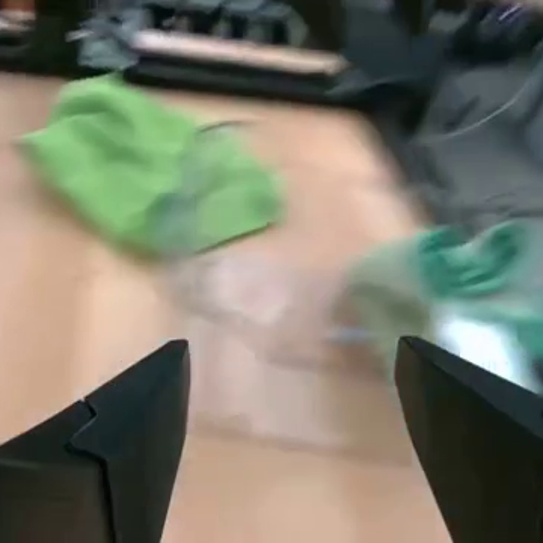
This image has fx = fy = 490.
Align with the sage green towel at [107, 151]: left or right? left
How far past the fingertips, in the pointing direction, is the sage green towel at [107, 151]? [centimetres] 31.5 centimetres
